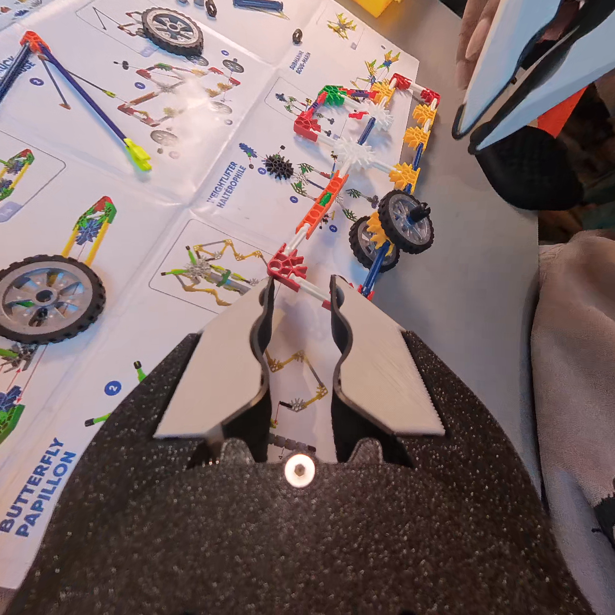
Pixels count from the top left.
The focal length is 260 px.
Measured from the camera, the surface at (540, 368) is 0.220m away.
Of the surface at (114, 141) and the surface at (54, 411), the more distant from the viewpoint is the surface at (114, 141).
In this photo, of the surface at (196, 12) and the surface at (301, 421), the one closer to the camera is the surface at (301, 421).
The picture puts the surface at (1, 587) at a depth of 0.096m.
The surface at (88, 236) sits 0.146m from the camera.
